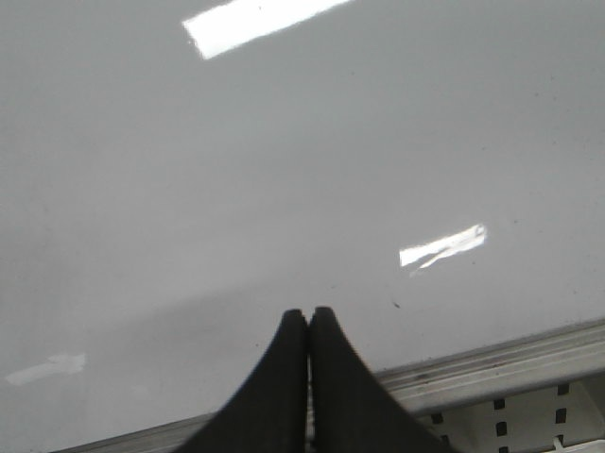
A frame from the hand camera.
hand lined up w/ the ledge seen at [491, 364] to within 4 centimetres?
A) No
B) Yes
A
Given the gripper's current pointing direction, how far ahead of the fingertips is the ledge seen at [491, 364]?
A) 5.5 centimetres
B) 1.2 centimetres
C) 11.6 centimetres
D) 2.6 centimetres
A
